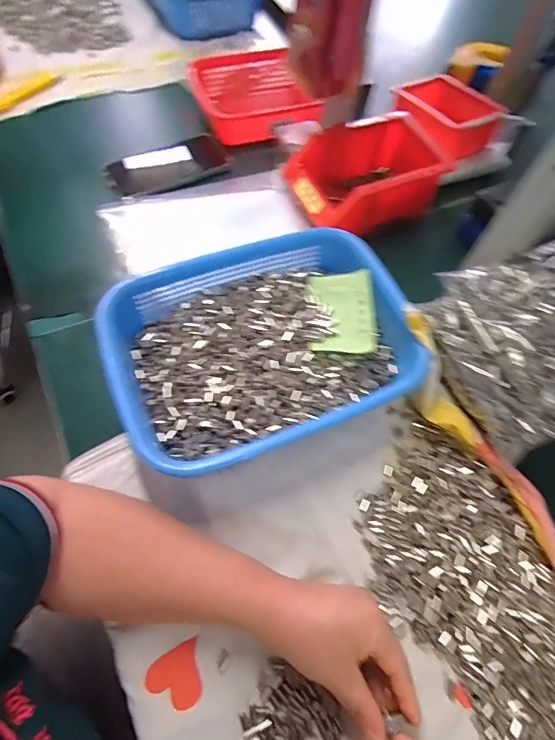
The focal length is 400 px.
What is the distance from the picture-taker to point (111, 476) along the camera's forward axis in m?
0.364

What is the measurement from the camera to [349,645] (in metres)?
0.284

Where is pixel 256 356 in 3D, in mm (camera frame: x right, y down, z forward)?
(-21, -13, 400)

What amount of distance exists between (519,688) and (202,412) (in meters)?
0.343

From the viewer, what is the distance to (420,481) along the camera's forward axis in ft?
1.291

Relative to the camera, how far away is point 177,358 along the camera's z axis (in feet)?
1.283

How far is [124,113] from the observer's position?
692mm

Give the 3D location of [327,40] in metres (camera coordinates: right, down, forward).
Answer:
(0.051, -0.335, 0.407)

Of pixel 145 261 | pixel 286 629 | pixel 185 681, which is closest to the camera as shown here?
pixel 286 629

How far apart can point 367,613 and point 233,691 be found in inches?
4.93

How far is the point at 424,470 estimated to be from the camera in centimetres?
40.0

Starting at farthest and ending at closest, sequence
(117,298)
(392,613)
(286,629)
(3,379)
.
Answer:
(3,379) > (117,298) > (392,613) > (286,629)

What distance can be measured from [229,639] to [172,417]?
0.193 metres

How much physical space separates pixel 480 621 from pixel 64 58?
3.195 ft

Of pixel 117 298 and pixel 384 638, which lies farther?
pixel 117 298

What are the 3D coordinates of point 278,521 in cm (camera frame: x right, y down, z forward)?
(0.1, 13.9, 36.9)

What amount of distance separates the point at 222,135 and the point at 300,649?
63.6 cm

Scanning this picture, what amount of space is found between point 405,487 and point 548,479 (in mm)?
288

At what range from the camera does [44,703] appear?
227 mm

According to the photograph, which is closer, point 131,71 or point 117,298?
point 117,298

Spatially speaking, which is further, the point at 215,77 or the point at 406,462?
the point at 215,77

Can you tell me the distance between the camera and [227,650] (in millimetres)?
325

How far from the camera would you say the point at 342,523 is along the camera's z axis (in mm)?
377
